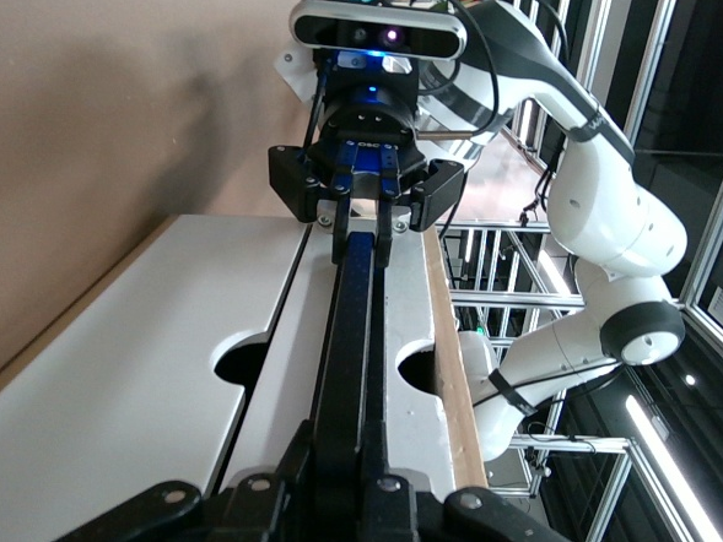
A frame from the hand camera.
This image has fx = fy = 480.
Locate a notch with one point. column 420, row 370
I'd like the distance from the camera to pixel column 11, row 185. Roughly is fine. roughly 9 inches
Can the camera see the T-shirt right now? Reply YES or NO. NO
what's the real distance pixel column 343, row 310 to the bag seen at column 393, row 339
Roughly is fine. not visible
